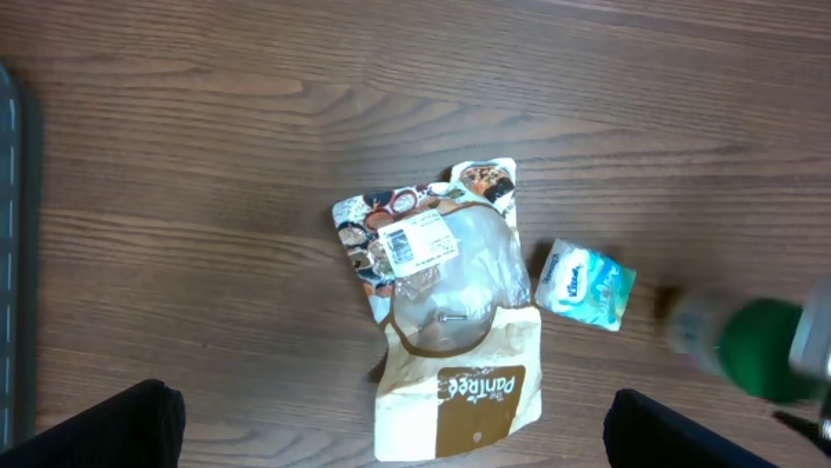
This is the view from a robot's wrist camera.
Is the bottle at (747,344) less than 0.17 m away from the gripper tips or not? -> No.
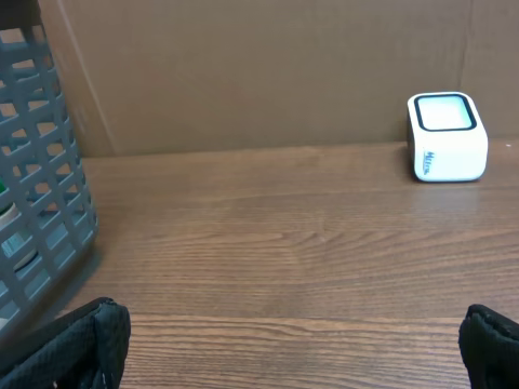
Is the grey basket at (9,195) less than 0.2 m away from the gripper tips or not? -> No.
